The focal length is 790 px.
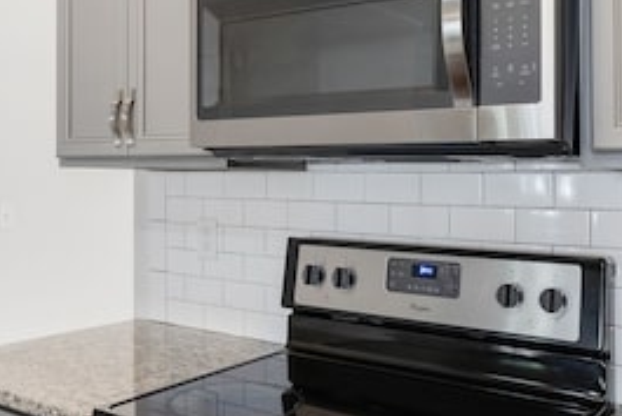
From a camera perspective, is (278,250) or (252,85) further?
(278,250)

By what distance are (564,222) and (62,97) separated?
1252 mm

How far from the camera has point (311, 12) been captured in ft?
4.71

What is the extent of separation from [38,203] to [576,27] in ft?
9.57

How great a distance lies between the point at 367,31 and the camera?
137 centimetres

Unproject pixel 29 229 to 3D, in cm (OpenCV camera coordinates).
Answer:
(-126, 10, 356)

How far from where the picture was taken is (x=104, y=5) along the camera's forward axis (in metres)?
1.89

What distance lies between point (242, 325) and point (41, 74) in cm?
206

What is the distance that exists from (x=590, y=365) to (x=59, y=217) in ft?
9.38

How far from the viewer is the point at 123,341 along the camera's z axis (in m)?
2.00

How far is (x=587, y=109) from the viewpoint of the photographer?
1.21 meters

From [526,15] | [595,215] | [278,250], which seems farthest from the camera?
[278,250]

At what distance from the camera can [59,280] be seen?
371 centimetres

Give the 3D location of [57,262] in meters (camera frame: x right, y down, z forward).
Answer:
(-1.18, 0.25, 3.69)

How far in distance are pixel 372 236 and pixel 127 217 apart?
2371 mm

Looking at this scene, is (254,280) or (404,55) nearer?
(404,55)

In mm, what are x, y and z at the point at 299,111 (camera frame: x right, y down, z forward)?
(-20, -173, 1429)

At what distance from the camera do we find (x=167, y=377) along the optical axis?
164 centimetres

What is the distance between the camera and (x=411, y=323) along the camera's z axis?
1640mm

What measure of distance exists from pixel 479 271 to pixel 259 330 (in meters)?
0.68

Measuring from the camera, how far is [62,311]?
3732 millimetres

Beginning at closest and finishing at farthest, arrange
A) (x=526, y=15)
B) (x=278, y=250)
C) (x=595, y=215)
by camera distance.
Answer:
(x=526, y=15) → (x=595, y=215) → (x=278, y=250)

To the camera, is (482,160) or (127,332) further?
(127,332)
